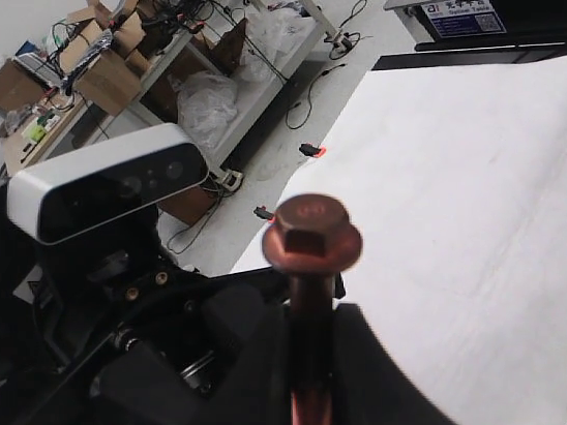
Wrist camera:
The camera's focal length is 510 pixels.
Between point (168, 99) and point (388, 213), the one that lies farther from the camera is point (168, 99).
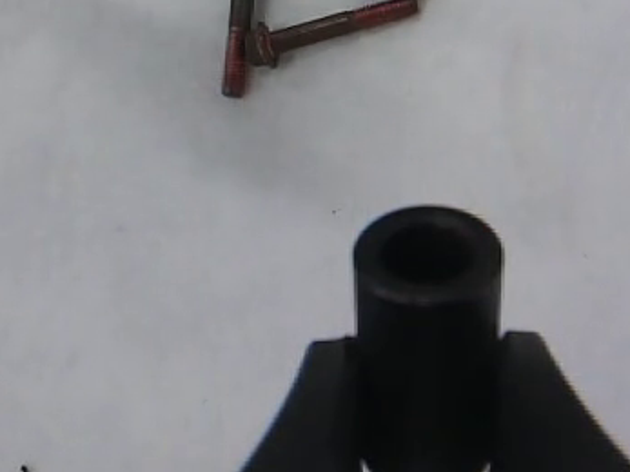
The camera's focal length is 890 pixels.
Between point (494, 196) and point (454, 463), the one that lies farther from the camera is point (494, 196).
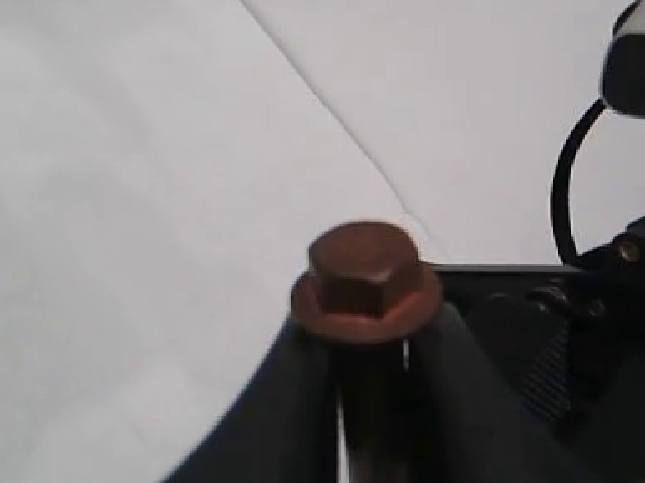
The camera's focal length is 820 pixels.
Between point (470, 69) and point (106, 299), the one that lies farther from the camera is point (470, 69).
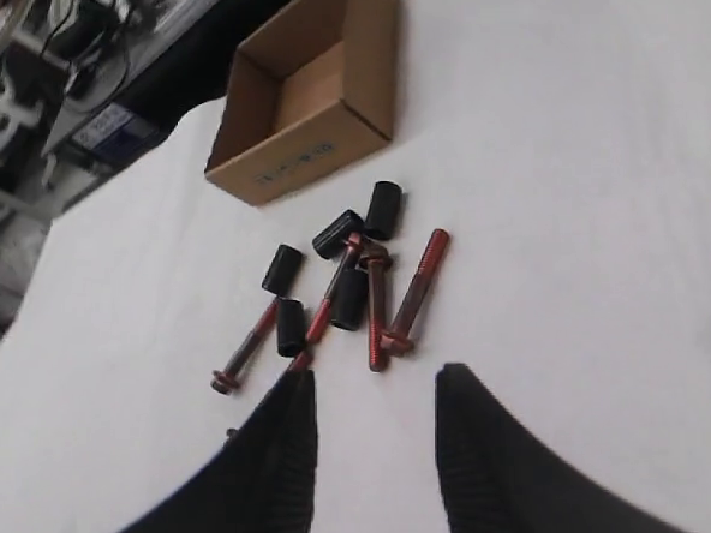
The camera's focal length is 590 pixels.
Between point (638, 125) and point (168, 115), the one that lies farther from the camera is point (168, 115).
